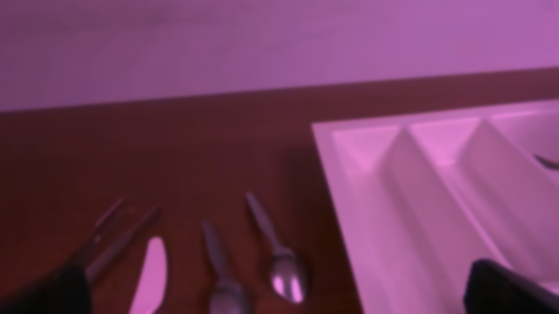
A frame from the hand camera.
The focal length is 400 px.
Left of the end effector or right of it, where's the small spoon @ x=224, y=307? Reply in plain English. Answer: It's left for the small spoon @ x=224, y=307.
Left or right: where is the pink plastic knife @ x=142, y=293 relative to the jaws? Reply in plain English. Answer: I'm going with left.
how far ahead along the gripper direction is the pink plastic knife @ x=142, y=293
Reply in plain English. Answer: Roughly 5.9 inches.
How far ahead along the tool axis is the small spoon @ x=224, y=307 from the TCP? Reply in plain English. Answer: About 5.2 inches, forward only.
